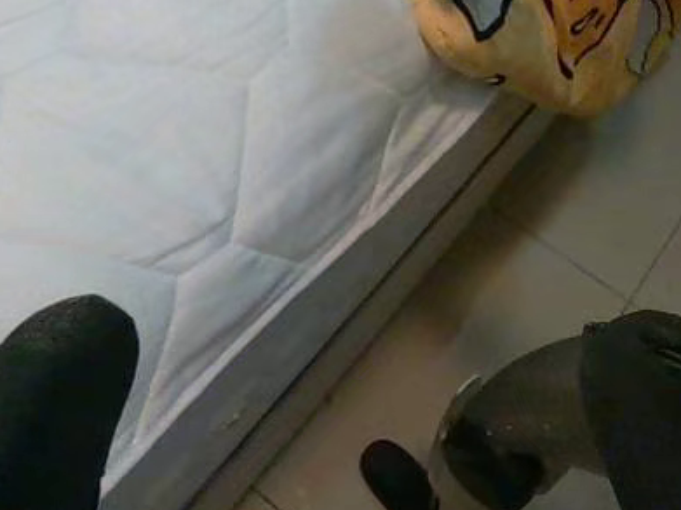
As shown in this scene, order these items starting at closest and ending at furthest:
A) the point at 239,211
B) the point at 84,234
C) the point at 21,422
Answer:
the point at 21,422
the point at 84,234
the point at 239,211

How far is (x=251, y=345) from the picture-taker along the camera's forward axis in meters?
0.404

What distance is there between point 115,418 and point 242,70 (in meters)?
0.308

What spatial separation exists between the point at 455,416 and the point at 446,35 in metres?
0.292

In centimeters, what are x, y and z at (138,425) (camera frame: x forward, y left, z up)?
(34.1, 10.0, -8.5)

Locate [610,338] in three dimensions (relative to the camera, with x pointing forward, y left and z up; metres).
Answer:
(0.093, -0.035, -0.011)

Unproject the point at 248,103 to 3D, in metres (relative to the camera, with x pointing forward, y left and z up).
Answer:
(0.370, 0.048, 0.079)

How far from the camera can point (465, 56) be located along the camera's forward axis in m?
0.441

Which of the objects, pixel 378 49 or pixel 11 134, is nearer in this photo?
pixel 11 134

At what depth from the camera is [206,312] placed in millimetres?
363

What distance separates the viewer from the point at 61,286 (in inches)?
12.15

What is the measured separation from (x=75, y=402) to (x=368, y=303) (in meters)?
0.593

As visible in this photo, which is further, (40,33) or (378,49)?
(378,49)

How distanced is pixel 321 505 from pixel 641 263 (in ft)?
1.950

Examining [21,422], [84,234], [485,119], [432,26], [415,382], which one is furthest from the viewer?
[415,382]

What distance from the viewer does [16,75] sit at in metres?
0.338

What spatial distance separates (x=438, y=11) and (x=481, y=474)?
0.335 metres

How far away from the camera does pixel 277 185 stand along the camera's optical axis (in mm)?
381

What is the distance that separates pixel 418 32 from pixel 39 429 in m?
0.395

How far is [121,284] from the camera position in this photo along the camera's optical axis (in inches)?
12.80

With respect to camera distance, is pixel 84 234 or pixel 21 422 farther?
pixel 84 234

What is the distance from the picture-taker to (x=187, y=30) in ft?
1.218

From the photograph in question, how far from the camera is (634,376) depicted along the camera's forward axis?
0.088 metres
